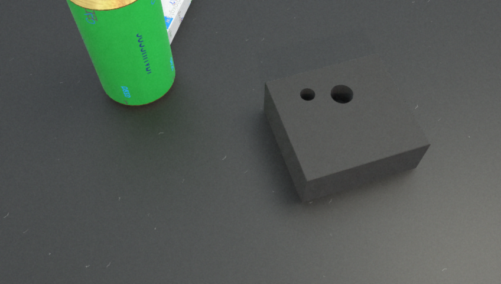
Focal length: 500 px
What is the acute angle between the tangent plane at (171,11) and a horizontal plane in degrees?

0

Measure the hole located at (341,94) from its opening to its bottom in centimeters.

2.1

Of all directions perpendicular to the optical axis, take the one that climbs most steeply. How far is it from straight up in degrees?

60

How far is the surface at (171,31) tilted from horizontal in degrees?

89

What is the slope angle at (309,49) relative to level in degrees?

0

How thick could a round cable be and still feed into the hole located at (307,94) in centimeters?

1.2

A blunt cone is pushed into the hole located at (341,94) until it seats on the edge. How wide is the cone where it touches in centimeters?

1.8

